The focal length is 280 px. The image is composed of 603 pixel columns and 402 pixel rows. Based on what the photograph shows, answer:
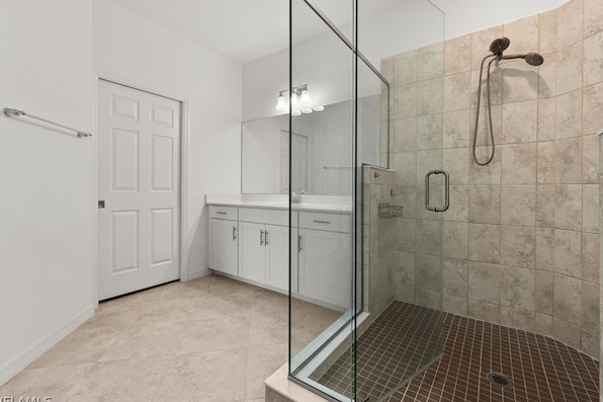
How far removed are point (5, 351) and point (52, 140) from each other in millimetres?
1211

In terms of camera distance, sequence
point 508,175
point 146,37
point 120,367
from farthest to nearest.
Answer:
point 146,37 → point 508,175 → point 120,367

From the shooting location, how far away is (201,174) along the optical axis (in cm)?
314

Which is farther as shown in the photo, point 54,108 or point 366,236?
point 54,108

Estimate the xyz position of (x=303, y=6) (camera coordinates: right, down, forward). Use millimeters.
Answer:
(7, -863, 1209)

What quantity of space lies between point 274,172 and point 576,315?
2680mm

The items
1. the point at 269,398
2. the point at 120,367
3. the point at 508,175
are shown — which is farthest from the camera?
the point at 508,175

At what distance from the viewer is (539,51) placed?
1.76 meters

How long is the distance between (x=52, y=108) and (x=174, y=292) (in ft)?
5.81

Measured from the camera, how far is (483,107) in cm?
194

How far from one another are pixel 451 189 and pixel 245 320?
6.07 ft

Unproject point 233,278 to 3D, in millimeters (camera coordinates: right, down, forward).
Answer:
(-751, 854, 3065)

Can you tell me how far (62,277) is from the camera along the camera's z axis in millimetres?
1870

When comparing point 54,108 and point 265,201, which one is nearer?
point 54,108

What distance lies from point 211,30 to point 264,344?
116 inches

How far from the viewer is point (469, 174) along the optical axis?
79.2 inches

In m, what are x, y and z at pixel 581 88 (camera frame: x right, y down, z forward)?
(1.64, -0.66, 1.59)

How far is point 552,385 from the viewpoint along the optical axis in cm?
133

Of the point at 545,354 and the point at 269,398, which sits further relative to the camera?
the point at 545,354

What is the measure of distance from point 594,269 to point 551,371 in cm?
62

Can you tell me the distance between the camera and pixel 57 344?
5.84 ft

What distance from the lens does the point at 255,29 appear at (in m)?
2.82

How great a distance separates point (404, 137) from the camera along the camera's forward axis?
1.49 m
